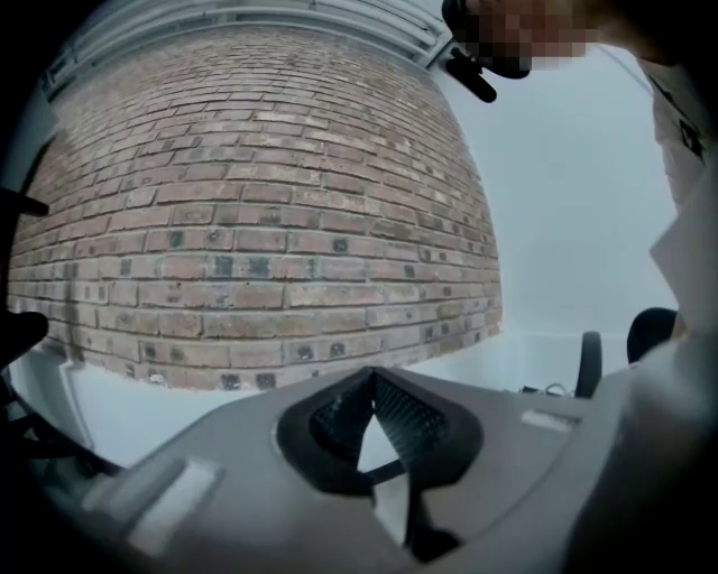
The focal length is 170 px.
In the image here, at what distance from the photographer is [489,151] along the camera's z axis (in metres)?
0.650

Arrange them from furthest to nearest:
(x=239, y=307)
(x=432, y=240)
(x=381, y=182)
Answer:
1. (x=432, y=240)
2. (x=381, y=182)
3. (x=239, y=307)

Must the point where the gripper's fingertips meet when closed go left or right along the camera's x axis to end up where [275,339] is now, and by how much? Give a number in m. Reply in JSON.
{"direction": "left", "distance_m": 0.190}

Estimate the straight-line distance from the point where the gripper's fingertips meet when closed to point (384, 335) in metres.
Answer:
0.315

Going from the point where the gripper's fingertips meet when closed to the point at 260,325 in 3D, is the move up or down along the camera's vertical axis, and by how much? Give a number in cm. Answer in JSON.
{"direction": "down", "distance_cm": 2.8}

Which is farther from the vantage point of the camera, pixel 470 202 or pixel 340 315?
pixel 470 202

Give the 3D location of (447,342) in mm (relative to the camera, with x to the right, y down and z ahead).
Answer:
(269, 186, 502)

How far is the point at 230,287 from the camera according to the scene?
0.287m

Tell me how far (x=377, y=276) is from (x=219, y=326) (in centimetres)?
36.9

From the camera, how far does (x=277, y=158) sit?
338 mm

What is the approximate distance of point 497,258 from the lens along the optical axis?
2.263ft

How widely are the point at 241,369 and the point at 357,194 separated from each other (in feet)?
1.618

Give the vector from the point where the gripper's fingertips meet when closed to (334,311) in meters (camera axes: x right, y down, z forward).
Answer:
(-0.073, 0.004, 0.260)

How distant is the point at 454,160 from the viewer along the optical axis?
25.12 inches

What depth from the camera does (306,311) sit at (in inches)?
13.63

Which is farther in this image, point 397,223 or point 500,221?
point 500,221

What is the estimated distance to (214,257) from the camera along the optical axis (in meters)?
0.277

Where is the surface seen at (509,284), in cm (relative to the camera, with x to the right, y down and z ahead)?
(68.3, -0.6, 64.9)

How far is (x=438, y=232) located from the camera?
52.4 centimetres

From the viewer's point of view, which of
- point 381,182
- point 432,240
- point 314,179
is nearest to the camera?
point 314,179

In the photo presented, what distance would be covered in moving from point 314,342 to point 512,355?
869mm

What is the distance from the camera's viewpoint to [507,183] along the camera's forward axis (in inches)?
23.98

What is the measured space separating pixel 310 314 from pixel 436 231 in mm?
465

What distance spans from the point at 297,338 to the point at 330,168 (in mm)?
428

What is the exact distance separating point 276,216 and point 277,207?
0.074 ft

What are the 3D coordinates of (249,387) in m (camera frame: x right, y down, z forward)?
(-0.237, 0.212, 0.280)
